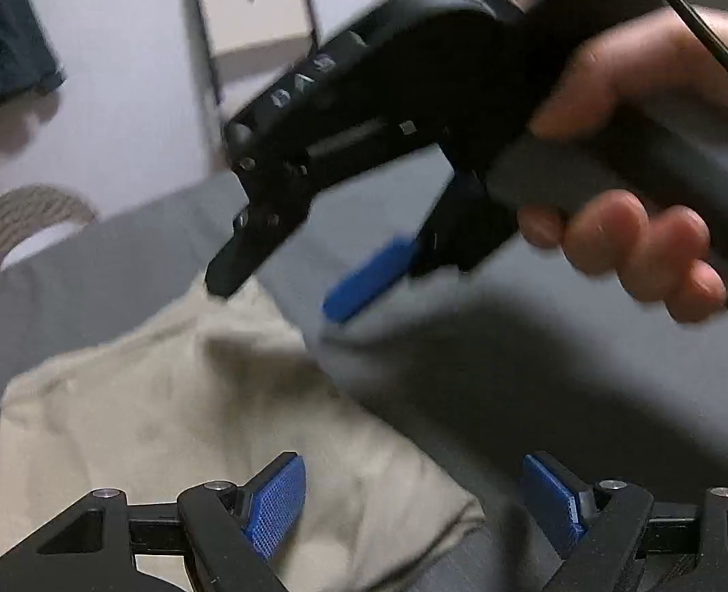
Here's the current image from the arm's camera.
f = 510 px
Give me the range from the camera to the spot at 699,84. (Unit: cm)
11.3 cm
how about the spot at 146,283, is it farther than 20 cm from the camera
Yes
Depth reading at the spot at 328,423? (Unit: cm)
20.3 cm
How far is it from the spot at 60,284 over to the spot at 533,425? (Unit: cm)
37.4 cm
Tell me the distance from the camera to the spot at 582,498. (Unit: cm)
9.4 cm
What depth would a depth sensor at the camera report for the spot at 60,284? (Unit: cm)
37.1 cm
What distance is the spot at 364,96 from the camera at? (Unit: cm)
13.2 cm
